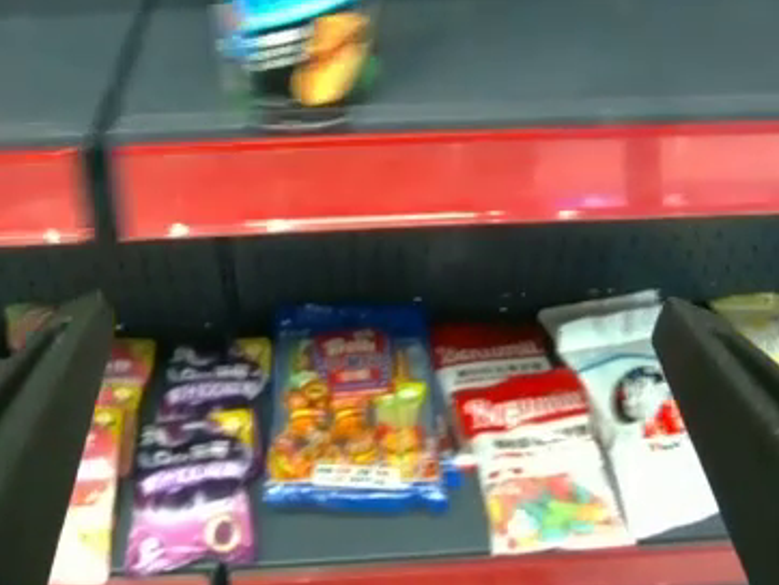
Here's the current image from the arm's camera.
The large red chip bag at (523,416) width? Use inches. 4
